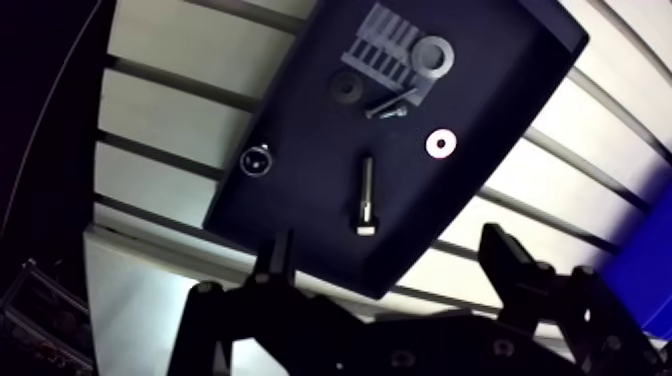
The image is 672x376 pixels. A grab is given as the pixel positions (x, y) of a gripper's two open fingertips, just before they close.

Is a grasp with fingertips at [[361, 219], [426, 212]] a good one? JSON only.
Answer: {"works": false, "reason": "finger_hits_object"}

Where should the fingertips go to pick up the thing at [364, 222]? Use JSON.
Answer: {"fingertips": [[337, 193], [392, 187]]}

